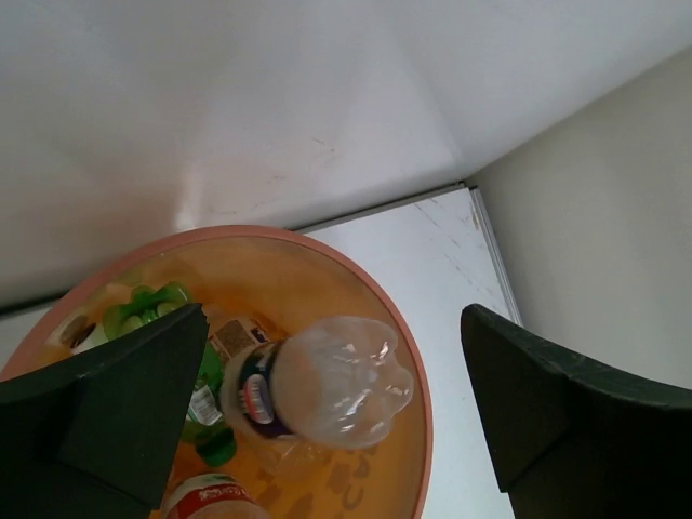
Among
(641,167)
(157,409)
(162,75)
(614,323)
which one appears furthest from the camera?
(614,323)

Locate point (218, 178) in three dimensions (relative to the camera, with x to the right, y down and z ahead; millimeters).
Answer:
(-83, -56, 270)

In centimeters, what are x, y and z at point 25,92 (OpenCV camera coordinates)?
(-10.2, -5.4, 13.2)

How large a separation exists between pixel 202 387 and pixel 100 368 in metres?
0.216

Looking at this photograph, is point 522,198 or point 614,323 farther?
point 522,198

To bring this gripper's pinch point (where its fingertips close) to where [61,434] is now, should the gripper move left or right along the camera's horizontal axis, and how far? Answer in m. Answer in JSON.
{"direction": "left", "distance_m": 0.046}

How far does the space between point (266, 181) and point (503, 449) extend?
25.3 centimetres

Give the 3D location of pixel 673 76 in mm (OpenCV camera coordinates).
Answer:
(385, -225, 498)

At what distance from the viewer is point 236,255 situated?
257mm

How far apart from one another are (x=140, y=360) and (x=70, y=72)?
0.095 m

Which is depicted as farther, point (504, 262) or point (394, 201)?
point (504, 262)

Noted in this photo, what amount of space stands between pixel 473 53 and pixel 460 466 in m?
0.558

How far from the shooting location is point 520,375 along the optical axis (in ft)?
0.324

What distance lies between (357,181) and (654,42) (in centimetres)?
29.9

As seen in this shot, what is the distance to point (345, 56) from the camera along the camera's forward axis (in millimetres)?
185

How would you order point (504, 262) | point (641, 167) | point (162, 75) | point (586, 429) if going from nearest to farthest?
point (586, 429)
point (162, 75)
point (641, 167)
point (504, 262)

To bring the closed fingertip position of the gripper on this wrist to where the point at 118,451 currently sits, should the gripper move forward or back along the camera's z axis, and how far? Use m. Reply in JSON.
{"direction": "back", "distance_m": 0.056}

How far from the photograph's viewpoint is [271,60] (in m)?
0.165

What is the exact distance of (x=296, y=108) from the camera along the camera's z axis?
217 mm

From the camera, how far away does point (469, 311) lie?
14.3 cm

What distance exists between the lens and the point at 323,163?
331 millimetres

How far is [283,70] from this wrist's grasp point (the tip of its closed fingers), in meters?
0.104

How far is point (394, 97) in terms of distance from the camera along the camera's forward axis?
0.830ft

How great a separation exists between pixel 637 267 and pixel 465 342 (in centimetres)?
57.8

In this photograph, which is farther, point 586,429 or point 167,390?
point 167,390

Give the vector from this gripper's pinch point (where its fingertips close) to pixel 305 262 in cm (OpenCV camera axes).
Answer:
(-2.2, -1.8, 11.8)

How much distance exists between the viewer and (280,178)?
1.064ft
